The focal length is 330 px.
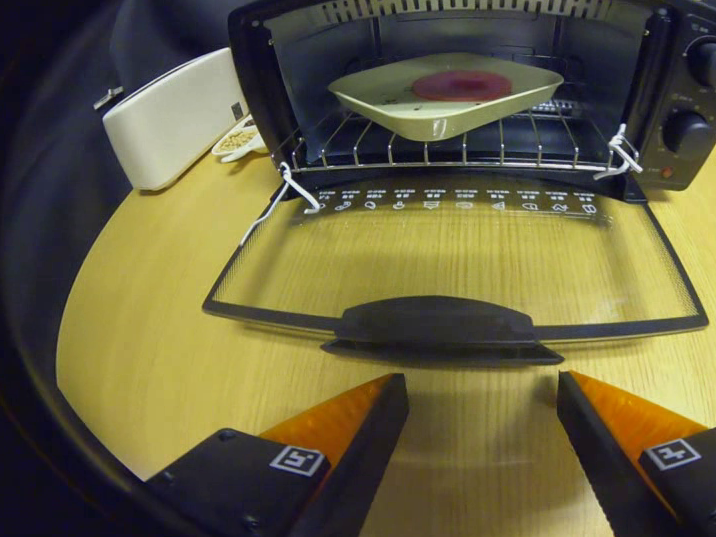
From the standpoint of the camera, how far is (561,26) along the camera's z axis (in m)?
0.190

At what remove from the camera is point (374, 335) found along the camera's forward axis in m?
0.151

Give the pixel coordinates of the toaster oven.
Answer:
(488, 78)

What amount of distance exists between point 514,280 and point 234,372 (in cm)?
19.2

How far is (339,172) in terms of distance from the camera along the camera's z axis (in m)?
0.257

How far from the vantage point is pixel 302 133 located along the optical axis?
239 millimetres

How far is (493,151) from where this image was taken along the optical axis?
207mm

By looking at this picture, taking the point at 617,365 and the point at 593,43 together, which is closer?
the point at 617,365

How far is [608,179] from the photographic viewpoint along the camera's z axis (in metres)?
0.180

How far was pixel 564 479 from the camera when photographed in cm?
9.7

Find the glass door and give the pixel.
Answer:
(459,252)

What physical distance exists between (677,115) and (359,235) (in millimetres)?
240

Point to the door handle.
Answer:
(438, 323)

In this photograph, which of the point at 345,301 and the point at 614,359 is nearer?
the point at 614,359

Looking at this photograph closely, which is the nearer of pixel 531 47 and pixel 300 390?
pixel 300 390

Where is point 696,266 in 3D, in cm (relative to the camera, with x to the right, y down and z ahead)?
(22.3, 0.3, 13.3)

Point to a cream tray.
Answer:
(445, 103)

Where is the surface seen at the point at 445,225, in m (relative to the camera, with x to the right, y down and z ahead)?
(0.060, -0.034, 0.220)

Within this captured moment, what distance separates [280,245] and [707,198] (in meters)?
0.379

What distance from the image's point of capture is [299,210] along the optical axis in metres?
0.265

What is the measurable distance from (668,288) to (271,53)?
0.317 m

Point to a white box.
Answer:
(173,118)
